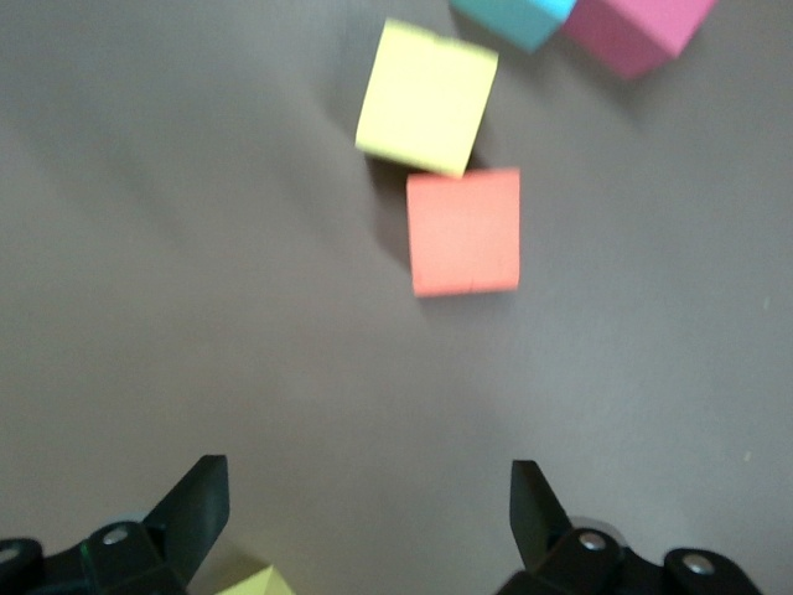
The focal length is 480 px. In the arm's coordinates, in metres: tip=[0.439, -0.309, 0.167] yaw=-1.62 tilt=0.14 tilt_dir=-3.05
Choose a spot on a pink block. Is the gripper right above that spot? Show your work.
Pink block: pixel (635, 36)
Where the gripper would land: (380, 335)
Error right in the picture ≈ 0.139 m
Error up in the picture ≈ 0.175 m
Picture right, in the arm's axes = (cos(yaw), sin(yaw)) = (cos(-1.62), sin(-1.62)) = (-0.049, -0.999)
Picture up, in the arm's axes = (-sin(yaw), cos(yaw)) = (0.999, -0.049)
Move = error right × picture right + error up × picture up = 0.139 × (-0.049, -0.999) + 0.175 × (0.999, -0.049) = (0.168, -0.147) m
Goal = tip + move = (0.439, -0.309) + (0.168, -0.147) = (0.607, -0.456) m
Distance to move = √(0.168² + (-0.147)²) = 0.223 m
Lined up (within 0.02 m)? 0.223 ≥ 0.02, so no
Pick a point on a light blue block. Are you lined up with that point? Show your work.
Light blue block: pixel (527, 24)
Where the gripper would land: (380, 335)
Error right in the picture ≈ 0.086 m
Error up in the picture ≈ 0.186 m
Picture right, in the arm's axes = (cos(yaw), sin(yaw)) = (cos(-1.62), sin(-1.62)) = (-0.049, -0.999)
Picture up, in the arm's axes = (-sin(yaw), cos(yaw)) = (0.999, -0.049)
Move = error right × picture right + error up × picture up = 0.086 × (-0.049, -0.999) + 0.186 × (0.999, -0.049) = (0.182, -0.095) m
Goal = tip + move = (0.439, -0.309) + (0.182, -0.095) = (0.621, -0.404) m
Distance to move = √(0.182² + (-0.095)²) = 0.205 m
Lined up (within 0.02 m)? 0.205 ≥ 0.02, so no
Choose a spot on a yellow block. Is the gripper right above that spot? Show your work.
Yellow block: pixel (430, 83)
Where the gripper would land: (380, 335)
Error right in the picture ≈ 0.030 m
Error up in the picture ≈ 0.150 m
Picture right, in the arm's axes = (cos(yaw), sin(yaw)) = (cos(-1.62), sin(-1.62)) = (-0.049, -0.999)
Picture up, in the arm's axes = (-sin(yaw), cos(yaw)) = (0.999, -0.049)
Move = error right × picture right + error up × picture up = 0.030 × (-0.049, -0.999) + 0.150 × (0.999, -0.049) = (0.148, -0.037) m
Goal = tip + move = (0.439, -0.309) + (0.148, -0.037) = (0.587, -0.346) m
Distance to move = √(0.148² + (-0.037)²) = 0.153 m
Lined up (within 0.02 m)? 0.153 ≥ 0.02, so no
